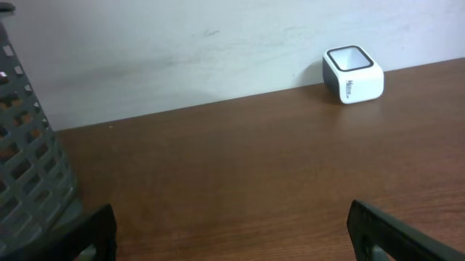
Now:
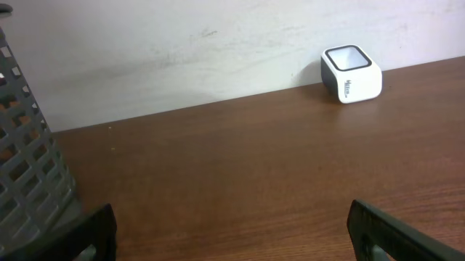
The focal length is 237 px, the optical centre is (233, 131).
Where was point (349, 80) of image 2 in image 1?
[350, 81]
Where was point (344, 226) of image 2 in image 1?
[345, 227]
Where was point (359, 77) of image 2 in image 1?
[361, 77]
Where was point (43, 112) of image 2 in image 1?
[45, 110]
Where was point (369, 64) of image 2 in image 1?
[371, 64]
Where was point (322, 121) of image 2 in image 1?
[323, 121]
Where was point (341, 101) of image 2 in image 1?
[343, 101]
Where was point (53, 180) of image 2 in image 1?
[54, 178]
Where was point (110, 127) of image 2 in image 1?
[111, 127]
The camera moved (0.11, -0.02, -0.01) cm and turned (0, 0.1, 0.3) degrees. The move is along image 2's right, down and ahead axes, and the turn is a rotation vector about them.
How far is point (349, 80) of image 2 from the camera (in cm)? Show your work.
Same point in image 1: (350, 81)
Lens distortion: small
With the camera's turn undone = (350, 81) rotated by (0, -0.1, -0.3) degrees = (349, 80)
Shift in x = 349 − 349 = 0 px, too small to triangulate
Depth by eye ≈ 46.8 cm
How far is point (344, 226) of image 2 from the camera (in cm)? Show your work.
Same point in image 1: (345, 227)
Lens distortion: small
With the camera's turn undone = (345, 227) rotated by (0, -0.1, -0.3) degrees = (345, 226)
Shift in x = 345 − 344 = 1 px, too small to triangulate
Depth by eye ≈ 26.0 cm
